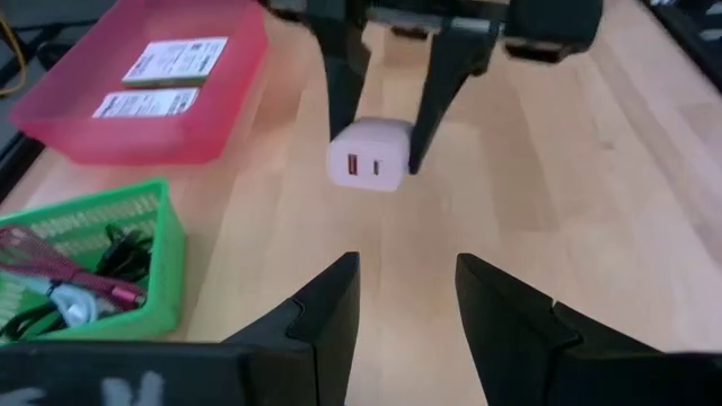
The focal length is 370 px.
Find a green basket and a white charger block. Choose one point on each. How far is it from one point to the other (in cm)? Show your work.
Green basket: at (133, 206), depth ~ 28.6 cm
White charger block: at (367, 162), depth ~ 19.8 cm
Offset in the image plane ~ 18.5 cm
Depth offset = 28.6 - 19.8 = 8.8 cm
Distance = sqrt(offset in the image plane**2 + depth offset**2) = sqrt(18.5**2 + 8.8**2) = 20.5 cm
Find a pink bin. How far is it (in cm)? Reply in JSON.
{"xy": [182, 139], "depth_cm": 33.5}
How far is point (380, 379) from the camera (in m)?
0.230
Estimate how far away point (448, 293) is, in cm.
25.9
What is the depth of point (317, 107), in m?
0.401
